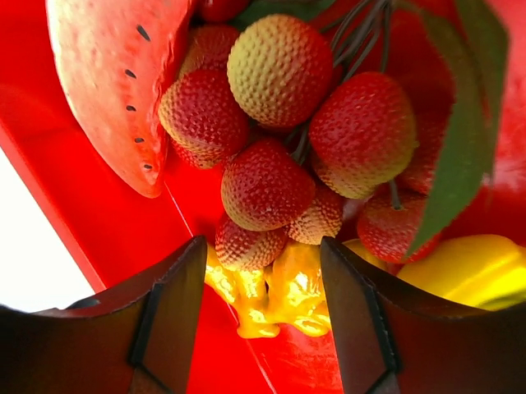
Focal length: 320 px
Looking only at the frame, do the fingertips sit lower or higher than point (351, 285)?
Higher.
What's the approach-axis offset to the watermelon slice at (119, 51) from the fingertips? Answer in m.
Roughly 0.063 meters.
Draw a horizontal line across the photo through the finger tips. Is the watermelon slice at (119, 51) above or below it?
Above.
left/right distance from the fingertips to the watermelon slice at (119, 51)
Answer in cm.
6.4 centimeters to the left.
